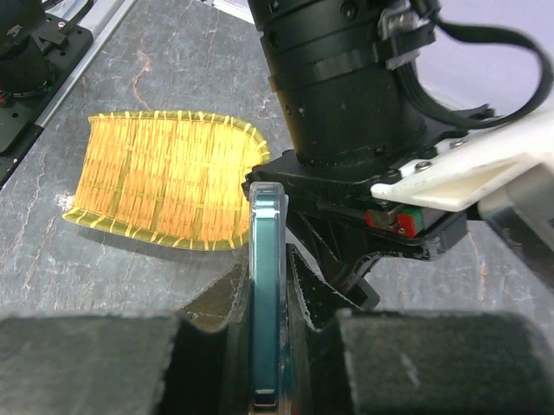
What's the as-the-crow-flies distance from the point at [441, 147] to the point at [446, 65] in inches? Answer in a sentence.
Measured point to point, the point at [441, 147] and the point at [446, 65] are 21.2 inches apart.
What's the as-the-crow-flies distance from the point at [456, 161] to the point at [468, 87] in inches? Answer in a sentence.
Measured point to point, the point at [456, 161] and the point at [468, 87] are 23.5 inches apart.
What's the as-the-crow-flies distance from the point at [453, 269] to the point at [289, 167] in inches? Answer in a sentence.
Measured point to point, the point at [453, 269] and the point at [289, 167] are 15.2 inches apart.
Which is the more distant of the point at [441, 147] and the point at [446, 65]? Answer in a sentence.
Given the point at [441, 147] and the point at [446, 65], the farther one from the lens is the point at [446, 65].
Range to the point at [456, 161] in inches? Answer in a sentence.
The point at [456, 161] sits 3.8 inches from the camera.
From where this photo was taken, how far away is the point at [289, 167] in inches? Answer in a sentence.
From the lens, the point at [289, 167] is about 6.1 inches away.
